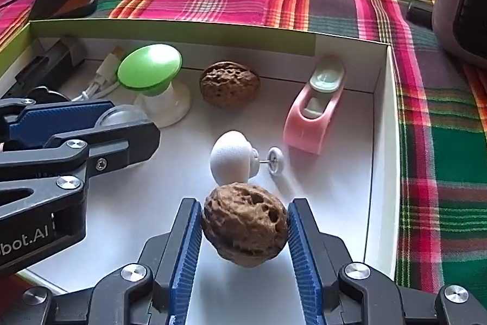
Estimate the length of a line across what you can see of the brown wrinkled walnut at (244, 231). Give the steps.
True span: about 2.9 cm
Edges: (244, 183), (244, 266)
Span in pixels = 266 - 183 = 83 px
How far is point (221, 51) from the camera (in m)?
0.18
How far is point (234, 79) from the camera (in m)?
0.16
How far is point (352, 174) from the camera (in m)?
0.15
